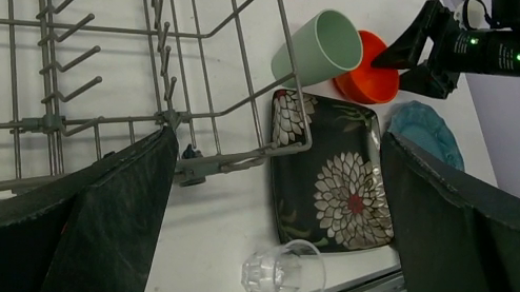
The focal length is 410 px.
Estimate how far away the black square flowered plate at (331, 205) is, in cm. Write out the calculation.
Actual span ≈ 19.3 cm
Opposite edges: (322, 97), (336, 251)
Span in pixels = √((336 - 322)² + (251 - 97)²) = 155 px
Distance = focal length × actual span / span in pixels = 410 × 19.3 / 155 = 51.1 cm
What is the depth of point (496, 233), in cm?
6.5
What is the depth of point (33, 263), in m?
0.069
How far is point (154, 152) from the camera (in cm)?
12.7
